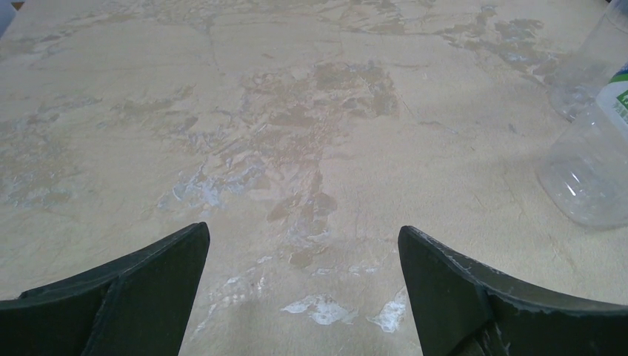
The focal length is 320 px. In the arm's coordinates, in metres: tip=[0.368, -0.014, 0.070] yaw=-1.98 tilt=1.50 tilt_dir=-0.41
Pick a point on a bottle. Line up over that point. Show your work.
Bottle: pixel (585, 73)
Where the gripper would land: (308, 279)
Offset right in the image: about 0.230 m
Offset up in the image: about 0.160 m
Image right, in the arm's axes = (cos(yaw), sin(yaw)) = (cos(-1.98), sin(-1.98)) = (-0.398, -0.917)
Image up, in the arm's axes = (-sin(yaw), cos(yaw)) = (0.917, -0.398)
Move = offset right * image right + offset up * image up = 0.230 * (-0.398, -0.917) + 0.160 * (0.917, -0.398) = (0.055, -0.275) m
Goal = tip + move = (0.368, -0.014) + (0.055, -0.275) = (0.423, -0.289) m
Distance to move = sqrt(0.055^2 + (-0.275)^2) = 0.280 m
Lined up to begin with (within 0.02 m)? 0.280 >= 0.02, so no
